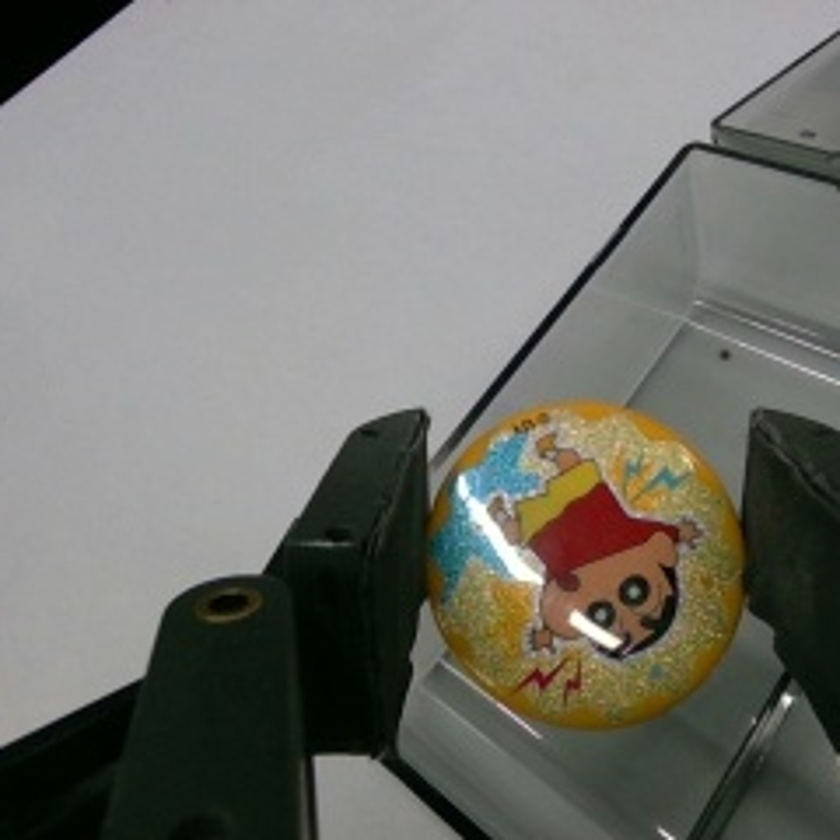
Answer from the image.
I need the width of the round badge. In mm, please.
37
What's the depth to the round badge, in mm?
88
